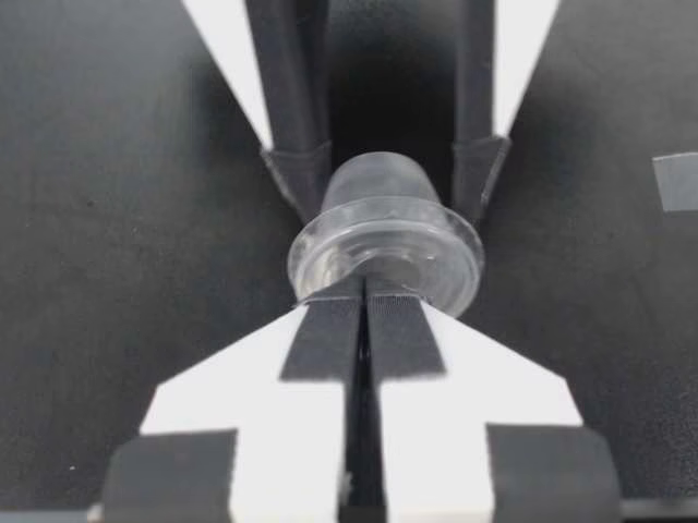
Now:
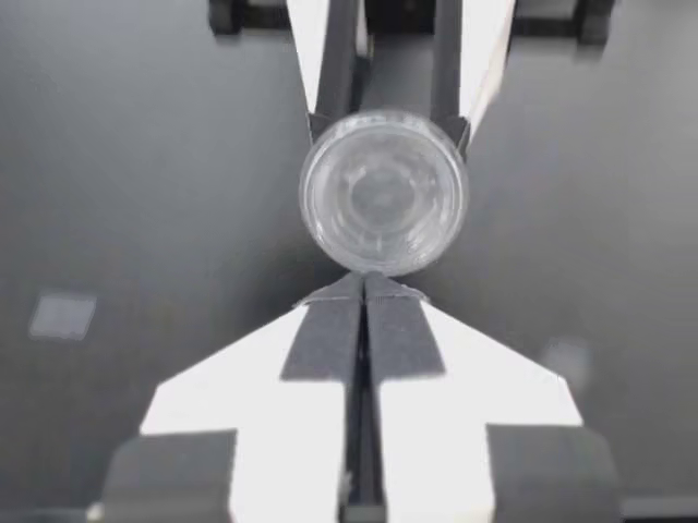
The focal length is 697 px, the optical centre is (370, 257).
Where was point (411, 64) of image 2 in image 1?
out of view
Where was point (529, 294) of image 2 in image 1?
[619, 85]
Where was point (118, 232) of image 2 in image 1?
[1, 87]
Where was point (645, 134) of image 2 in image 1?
out of view
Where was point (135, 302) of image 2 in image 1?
[38, 186]
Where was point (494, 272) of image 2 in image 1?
[562, 59]
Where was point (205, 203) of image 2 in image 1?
[118, 23]
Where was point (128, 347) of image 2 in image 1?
[36, 253]
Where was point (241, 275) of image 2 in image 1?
[183, 122]
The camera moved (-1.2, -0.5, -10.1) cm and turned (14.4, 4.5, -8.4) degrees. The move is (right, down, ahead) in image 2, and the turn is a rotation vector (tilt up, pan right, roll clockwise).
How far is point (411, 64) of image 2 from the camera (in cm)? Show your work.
Match in image 1: out of view, so can't triangulate
Depth by eye ≈ 39.4 cm
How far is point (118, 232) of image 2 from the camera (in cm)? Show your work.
Match in image 1: (1, 87)
Lens distortion: small
With the camera's turn undone = (1, 87) rotated by (-14.4, -4.5, 8.4) degrees = (-39, 206)
Shift in x = -39 - 118 = -157 px
Pixels from centre = -39 - 370 = -409 px
Depth = (focal length * move right - pixels from centre * move ahead) / shift = (697 * (-1.2) - (-409) * (-10.1)) / (-157) = (-836.4 - 4130.9) / (-157) = -4967.3 / (-157) = 31.6 cm
